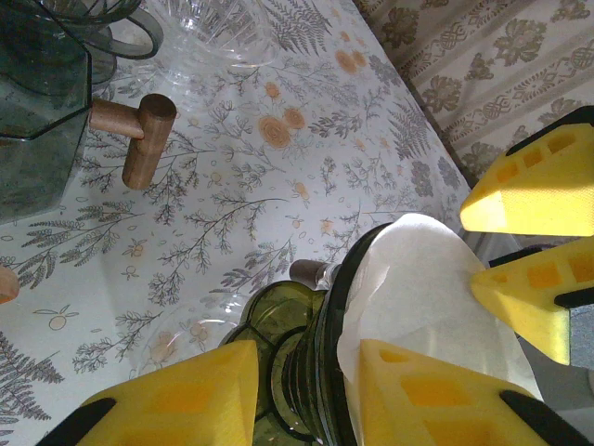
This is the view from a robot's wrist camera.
Input: Which side of the green dripper located at x=279, y=326 is the midpoint between the green dripper located at x=279, y=326 and the filter located at x=426, y=288, right or left?
Output: right
Input: Which way, left or right in the camera's view, would the filter located at x=426, y=288 move if kicked on the side turned away from the green dripper located at x=279, y=326?
Output: left
